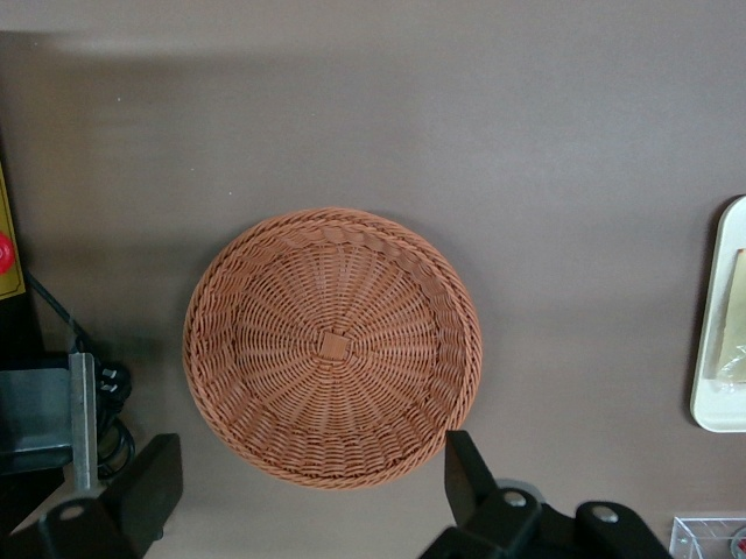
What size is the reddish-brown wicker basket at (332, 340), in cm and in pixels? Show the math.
Physical size ≈ 29.0 cm
Opposite edges: (199, 281), (465, 414)
Size in the image = √((465 - 199)² + (414 - 281)²) = 297 px
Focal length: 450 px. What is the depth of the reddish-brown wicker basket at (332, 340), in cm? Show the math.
Distance = focal length × physical size / size in the image = 450 × 29.0 / 297 = 43.9 cm
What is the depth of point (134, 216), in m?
0.466
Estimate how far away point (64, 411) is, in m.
0.459
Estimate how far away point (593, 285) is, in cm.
47.9
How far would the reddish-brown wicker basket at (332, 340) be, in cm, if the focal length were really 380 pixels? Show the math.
Distance = focal length × physical size / size in the image = 380 × 29.0 / 297 = 37.1 cm
